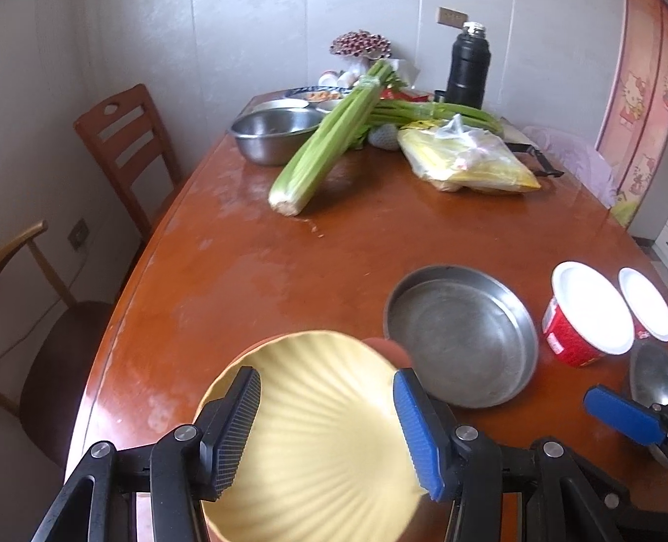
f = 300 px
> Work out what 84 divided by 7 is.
It is 12.
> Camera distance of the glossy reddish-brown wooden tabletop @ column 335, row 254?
Around 313 millimeters
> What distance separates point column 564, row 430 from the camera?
Around 171 millimeters
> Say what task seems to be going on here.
A gripper appears to be reaching for or handling a yellow dish on a table.
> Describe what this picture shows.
A gripper is positioned over a yellow ridged dish on a reddish-brown table, with a round metal pan, red and white tubs, a stalk of leafy-green vegetable, a metal bowl, a plastic bag and a black flask also on it, and wooden chairs to the left.
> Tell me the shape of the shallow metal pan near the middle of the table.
The shallow metal pan is round.
